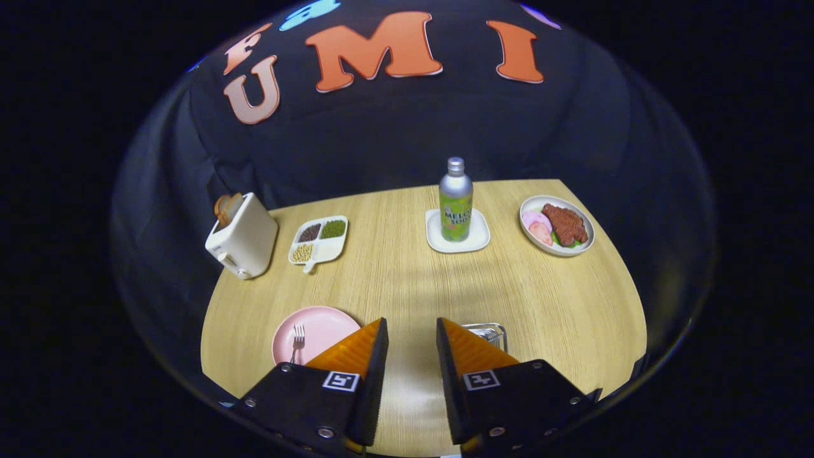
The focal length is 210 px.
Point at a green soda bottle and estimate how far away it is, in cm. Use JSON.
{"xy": [456, 188], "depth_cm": 33.0}
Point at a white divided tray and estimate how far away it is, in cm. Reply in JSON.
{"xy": [326, 252], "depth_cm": 45.9}
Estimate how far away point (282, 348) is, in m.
0.283
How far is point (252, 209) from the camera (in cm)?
43.8
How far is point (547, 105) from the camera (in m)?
0.387
